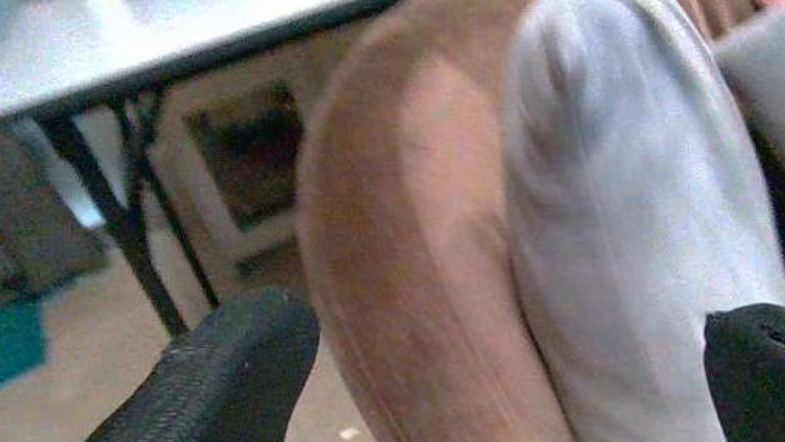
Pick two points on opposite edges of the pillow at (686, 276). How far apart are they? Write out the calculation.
True span ≈ 16.4 cm
Edge pixels: (526, 317), (778, 254)
Span in pixels = √((778 - 526)² + (317 - 254)²) = 260 px
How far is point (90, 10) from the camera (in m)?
0.880
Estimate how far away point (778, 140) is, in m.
0.526
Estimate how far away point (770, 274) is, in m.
0.391
